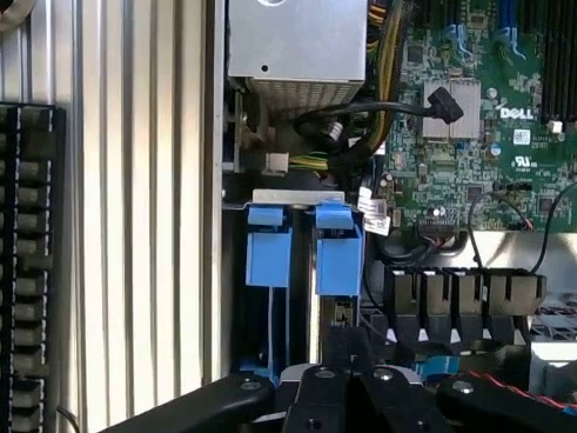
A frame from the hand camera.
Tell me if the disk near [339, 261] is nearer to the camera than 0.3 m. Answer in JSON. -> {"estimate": true}
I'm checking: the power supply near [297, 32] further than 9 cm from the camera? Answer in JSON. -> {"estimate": true}
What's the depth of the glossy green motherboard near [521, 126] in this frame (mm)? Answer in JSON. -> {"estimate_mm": 357}
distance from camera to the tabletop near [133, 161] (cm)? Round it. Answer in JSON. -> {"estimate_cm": 38}
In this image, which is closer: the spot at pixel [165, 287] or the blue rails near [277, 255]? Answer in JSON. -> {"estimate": "blue rails near [277, 255]"}
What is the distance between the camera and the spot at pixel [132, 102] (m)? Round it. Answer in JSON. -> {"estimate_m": 0.38}
